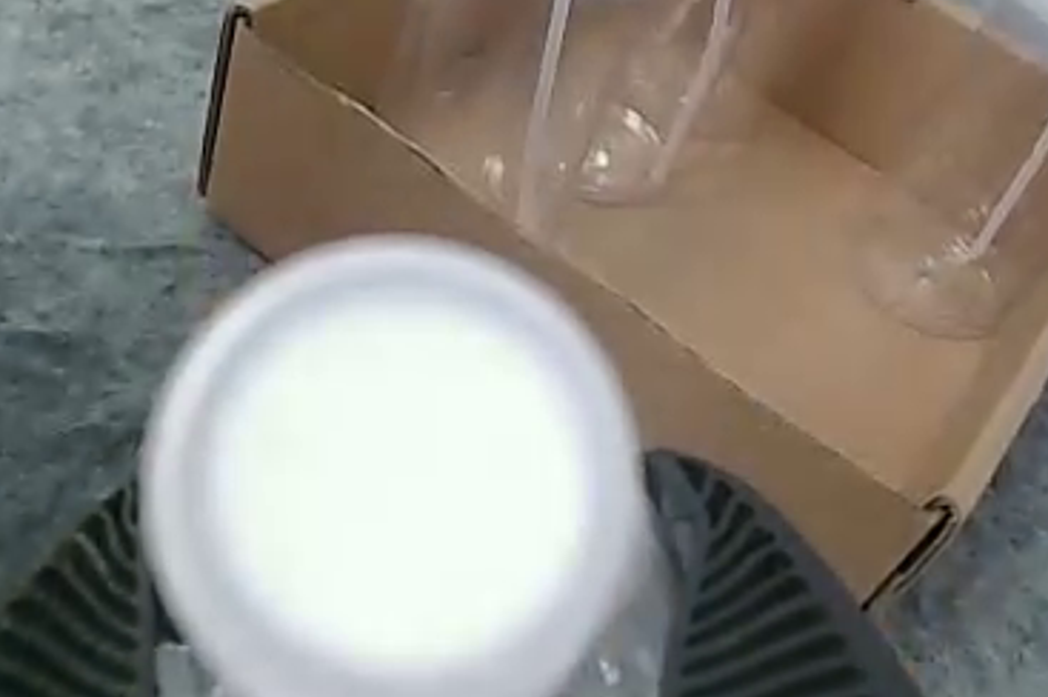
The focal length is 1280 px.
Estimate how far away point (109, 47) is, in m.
0.348
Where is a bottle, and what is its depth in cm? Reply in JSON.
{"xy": [412, 569], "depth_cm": 11.2}
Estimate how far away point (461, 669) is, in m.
0.110
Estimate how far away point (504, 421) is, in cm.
11.6
